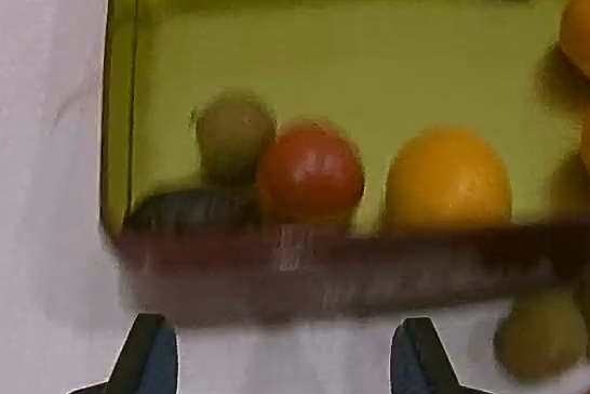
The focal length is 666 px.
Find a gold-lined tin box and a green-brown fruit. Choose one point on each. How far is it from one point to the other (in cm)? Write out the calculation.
Gold-lined tin box: at (116, 35), depth: about 19.0 cm
Green-brown fruit: at (235, 132), depth: about 20.1 cm
Difference across the image: about 4.5 cm
Depth difference = 20.1 - 19.0 = 1.1 cm
Distance = sqrt(difference across the image^2 + depth difference^2) = sqrt(4.5^2 + 1.1^2) = 4.6 cm
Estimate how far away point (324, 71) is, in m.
0.24
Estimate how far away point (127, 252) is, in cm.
15.3
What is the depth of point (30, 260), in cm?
19.8
